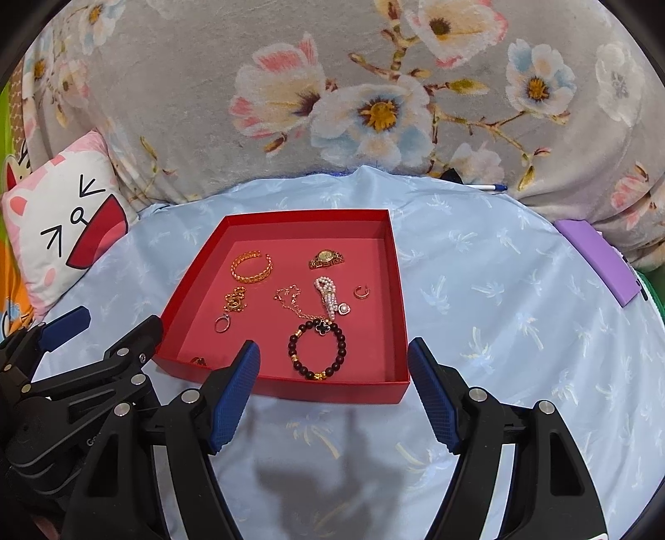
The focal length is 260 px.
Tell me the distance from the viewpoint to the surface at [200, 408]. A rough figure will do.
7 cm
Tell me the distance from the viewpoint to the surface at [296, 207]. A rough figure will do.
40 cm
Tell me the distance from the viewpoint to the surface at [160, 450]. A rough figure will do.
16 cm
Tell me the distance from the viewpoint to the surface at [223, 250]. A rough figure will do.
36 cm
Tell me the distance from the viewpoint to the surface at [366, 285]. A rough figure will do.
31 cm
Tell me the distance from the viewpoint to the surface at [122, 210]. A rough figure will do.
43 cm
